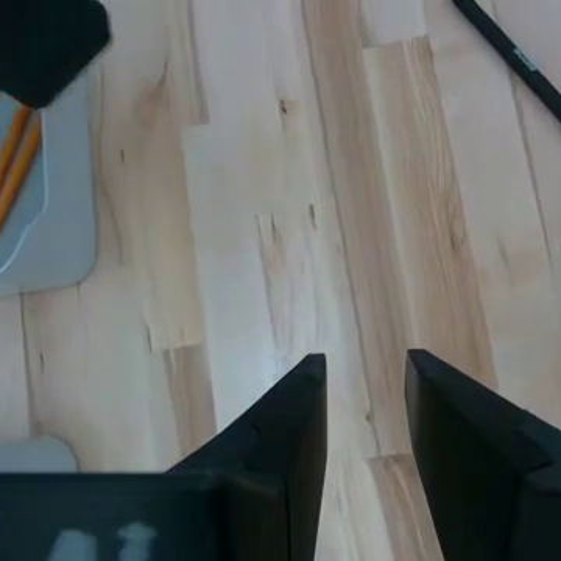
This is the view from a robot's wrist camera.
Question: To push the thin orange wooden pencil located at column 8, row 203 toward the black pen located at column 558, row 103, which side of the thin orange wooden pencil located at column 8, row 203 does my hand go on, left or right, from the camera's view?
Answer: left

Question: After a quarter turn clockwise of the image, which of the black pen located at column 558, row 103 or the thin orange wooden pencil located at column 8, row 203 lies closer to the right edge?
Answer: the black pen

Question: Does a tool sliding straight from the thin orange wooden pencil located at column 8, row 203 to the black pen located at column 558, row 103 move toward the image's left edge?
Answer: no

